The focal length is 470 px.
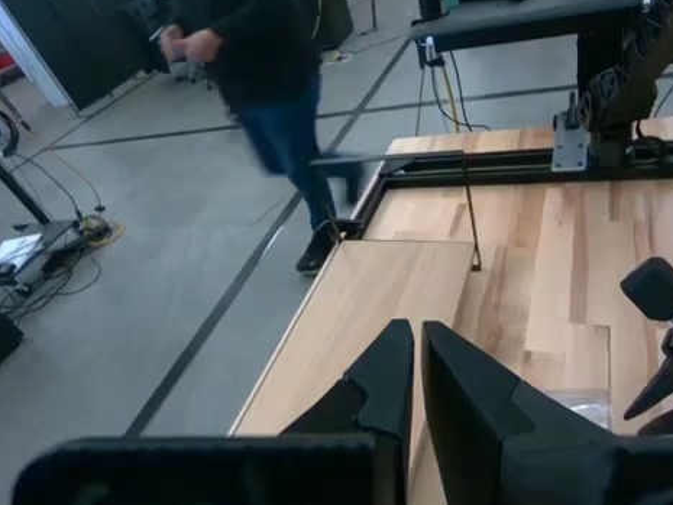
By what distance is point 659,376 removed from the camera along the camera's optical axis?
1.126ft

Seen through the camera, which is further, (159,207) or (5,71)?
(5,71)

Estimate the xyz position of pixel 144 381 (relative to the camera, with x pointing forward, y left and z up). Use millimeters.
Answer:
(1977, 784, -529)

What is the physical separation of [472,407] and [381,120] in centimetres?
328.3

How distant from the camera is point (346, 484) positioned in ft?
0.115

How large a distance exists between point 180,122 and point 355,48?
5.993 ft

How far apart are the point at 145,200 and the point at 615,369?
3375 millimetres

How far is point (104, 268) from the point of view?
111.41 inches

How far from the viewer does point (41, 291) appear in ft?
9.309

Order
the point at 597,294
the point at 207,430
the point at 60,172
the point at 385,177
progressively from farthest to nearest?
the point at 60,172 → the point at 207,430 → the point at 385,177 → the point at 597,294

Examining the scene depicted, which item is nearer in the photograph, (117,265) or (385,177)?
(385,177)

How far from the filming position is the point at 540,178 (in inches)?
29.53

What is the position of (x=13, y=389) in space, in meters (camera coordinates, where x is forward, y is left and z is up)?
(2.205, 1.446, -0.620)

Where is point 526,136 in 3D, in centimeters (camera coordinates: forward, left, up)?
(86.0, -35.9, 21.9)

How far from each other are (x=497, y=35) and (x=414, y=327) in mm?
692

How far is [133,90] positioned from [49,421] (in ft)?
14.725

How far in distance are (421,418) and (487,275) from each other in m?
0.252

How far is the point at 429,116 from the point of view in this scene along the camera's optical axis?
3033 millimetres

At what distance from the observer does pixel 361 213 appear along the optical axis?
2.648 ft

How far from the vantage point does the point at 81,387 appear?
2078mm

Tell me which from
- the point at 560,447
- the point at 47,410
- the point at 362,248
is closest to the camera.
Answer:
the point at 560,447

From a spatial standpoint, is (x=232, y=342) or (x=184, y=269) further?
(x=184, y=269)

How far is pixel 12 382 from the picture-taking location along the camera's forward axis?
2247 mm
